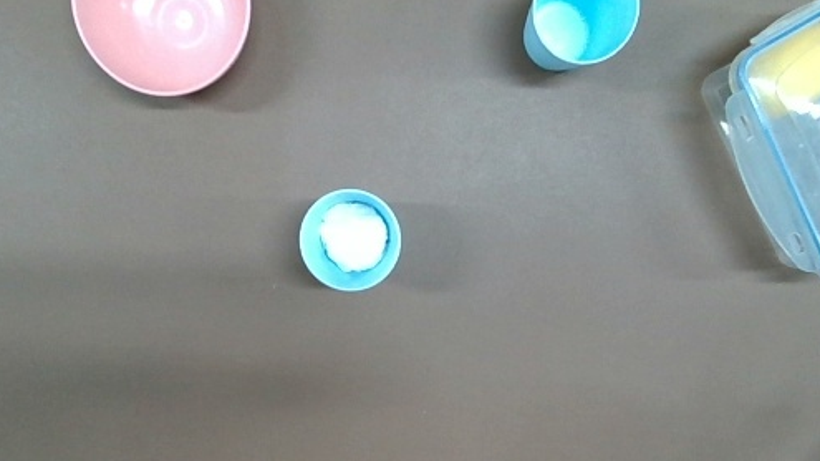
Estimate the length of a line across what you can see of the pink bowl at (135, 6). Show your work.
Real span: about 13.2 cm
Edge pixels: (72, 6), (249, 6)
Span in pixels = 249 - 72 = 177 px
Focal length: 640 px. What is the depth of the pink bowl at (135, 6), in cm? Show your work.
Depth = focal length * real span / span in pixels = 640 * 13.2 / 177 = 47.7 cm
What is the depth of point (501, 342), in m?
0.577
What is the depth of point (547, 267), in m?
0.564
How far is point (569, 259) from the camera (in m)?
0.562
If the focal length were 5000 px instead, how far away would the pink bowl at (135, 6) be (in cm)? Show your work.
Depth = focal length * real span / span in pixels = 5000 * 13.2 / 177 = 372.9 cm
